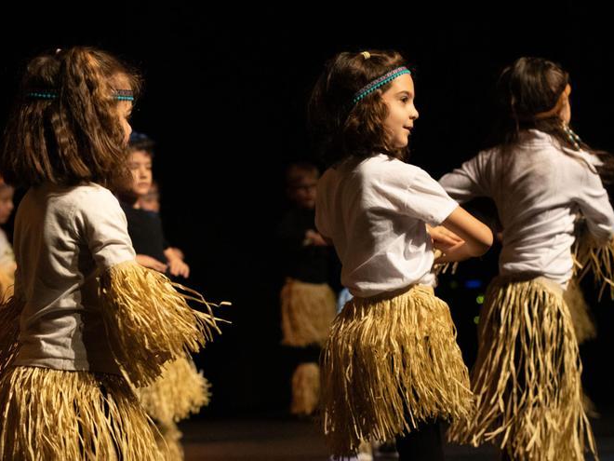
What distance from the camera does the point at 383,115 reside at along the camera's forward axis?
15.9 feet

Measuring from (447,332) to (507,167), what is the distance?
1368 millimetres

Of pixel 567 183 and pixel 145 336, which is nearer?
pixel 145 336

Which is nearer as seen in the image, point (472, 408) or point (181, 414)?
point (472, 408)

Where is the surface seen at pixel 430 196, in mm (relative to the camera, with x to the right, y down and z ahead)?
(253, -69, 4721)

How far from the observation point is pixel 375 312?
4824 mm

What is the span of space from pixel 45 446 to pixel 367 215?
1091 mm

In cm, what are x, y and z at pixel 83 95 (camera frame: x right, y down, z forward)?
(-39, -24, 406)

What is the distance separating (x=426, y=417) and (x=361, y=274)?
1.08ft

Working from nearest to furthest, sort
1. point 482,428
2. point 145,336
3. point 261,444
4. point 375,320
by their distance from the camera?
point 145,336
point 375,320
point 482,428
point 261,444

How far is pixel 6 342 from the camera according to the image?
4.29 meters

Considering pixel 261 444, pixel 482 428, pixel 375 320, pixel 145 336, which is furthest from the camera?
pixel 261 444

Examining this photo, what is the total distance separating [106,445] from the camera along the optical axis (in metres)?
3.96

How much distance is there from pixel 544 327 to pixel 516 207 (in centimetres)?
34

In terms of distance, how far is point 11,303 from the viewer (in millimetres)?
4343

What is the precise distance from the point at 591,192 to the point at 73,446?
8.17 feet

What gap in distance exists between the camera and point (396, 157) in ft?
16.1

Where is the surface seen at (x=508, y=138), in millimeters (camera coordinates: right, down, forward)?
(541, -248, 6189)

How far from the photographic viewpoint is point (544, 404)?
594 centimetres

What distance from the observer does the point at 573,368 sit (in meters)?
6.02

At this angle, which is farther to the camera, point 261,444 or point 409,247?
point 261,444

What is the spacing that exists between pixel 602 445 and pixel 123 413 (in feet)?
14.9

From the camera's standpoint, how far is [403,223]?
189 inches
